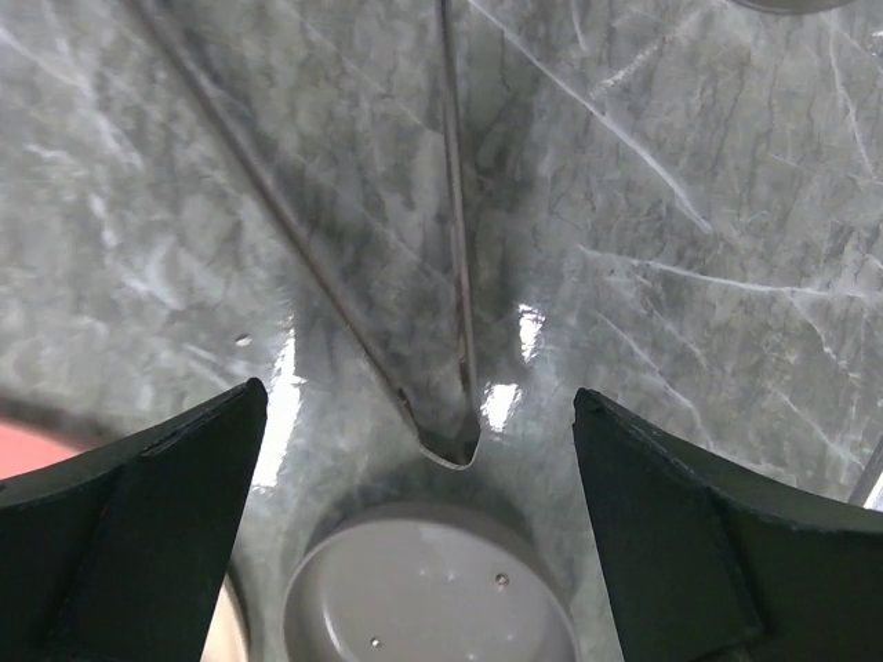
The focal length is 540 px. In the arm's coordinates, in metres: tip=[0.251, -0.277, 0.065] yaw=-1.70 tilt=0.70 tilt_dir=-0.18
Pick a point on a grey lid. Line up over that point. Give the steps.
Grey lid: pixel (429, 595)
Going straight down, the gripper lands at: (418, 355)
Offset right in the image ≈ 0.005 m
Offset up in the image ≈ -0.097 m
Image right, in the arm's axes = (cos(yaw), sin(yaw)) = (cos(-1.70), sin(-1.70)) = (-0.129, -0.992)
Image up, in the arm's axes = (-sin(yaw), cos(yaw)) = (0.992, -0.129)
Move = offset right × image right + offset up × image up = 0.005 × (-0.129, -0.992) + (-0.097) × (0.992, -0.129) = (-0.097, 0.008) m
Target = tip + move = (0.251, -0.277) + (-0.097, 0.008) = (0.154, -0.269) m
Length of the move = √((-0.097)² + 0.008²) = 0.097 m
Lined up to begin with (within 0.02 m)? 0.097 ≥ 0.02, so no
